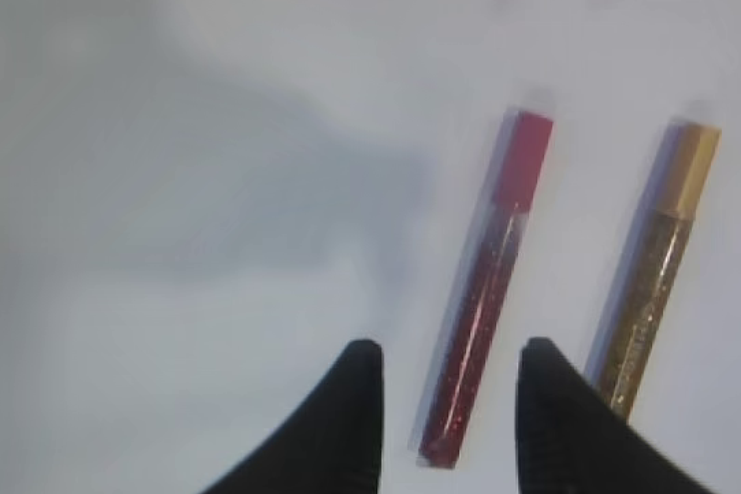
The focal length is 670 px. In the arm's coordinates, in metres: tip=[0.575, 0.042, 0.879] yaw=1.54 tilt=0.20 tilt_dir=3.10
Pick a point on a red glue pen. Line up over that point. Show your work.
Red glue pen: at (486, 288)
Spot straight below the gripper: (446, 246)
Offset right in the picture ≈ 0.013 m
Offset up in the picture ≈ -0.013 m
Picture right, in the arm's axes = (cos(yaw), sin(yaw)) = (cos(1.54), sin(1.54)) = (0.031, 1.000)
Picture up, in the arm's axes = (-sin(yaw), cos(yaw)) = (-1.000, 0.031)
Move = offset right × picture right + offset up × picture up = 0.013 × (0.031, 1.000) + (-0.013) × (-1.000, 0.031) = (0.013, 0.013) m
New position = tip + move = (0.575, 0.042) + (0.013, 0.013) = (0.588, 0.055) m
Distance to move = √(0.013² + 0.013²) = 0.018 m
Lined up already (within 0.02 m)? 0.018 < 0.02, so yes
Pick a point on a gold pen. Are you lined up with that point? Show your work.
Gold pen: at (656, 264)
Spot straight below the gripper: (446, 246)
Offset right in the picture ≈ 0.070 m
Offset up in the picture ≈ -0.003 m
Picture right, in the arm's axes = (cos(yaw), sin(yaw)) = (cos(1.54), sin(1.54)) = (0.031, 1.000)
Picture up, in the arm's axes = (-sin(yaw), cos(yaw)) = (-1.000, 0.031)
Move = offset right × picture right + offset up × picture up = 0.070 × (0.031, 1.000) + (-0.003) × (-1.000, 0.031) = (0.005, 0.070) m
New position = tip + move = (0.575, 0.042) + (0.005, 0.070) = (0.580, 0.112) m
Distance to move = √(0.005² + 0.070²) = 0.070 m
Lined up (within 0.02 m)? 0.070 ≥ 0.02, so no
